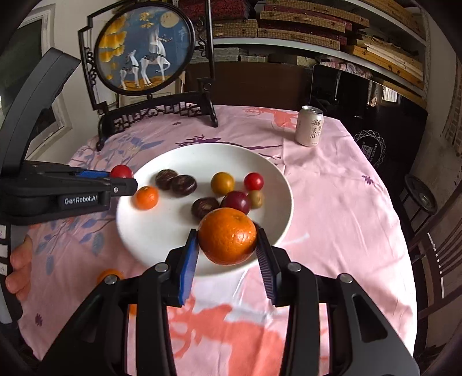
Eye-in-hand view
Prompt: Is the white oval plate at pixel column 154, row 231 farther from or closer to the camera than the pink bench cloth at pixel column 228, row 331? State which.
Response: Farther.

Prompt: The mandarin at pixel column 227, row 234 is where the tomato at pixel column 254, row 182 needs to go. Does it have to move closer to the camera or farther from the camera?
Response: Closer.

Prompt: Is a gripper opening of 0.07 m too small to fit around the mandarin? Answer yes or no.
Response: No.

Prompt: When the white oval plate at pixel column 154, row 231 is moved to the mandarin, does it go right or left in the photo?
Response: Right.

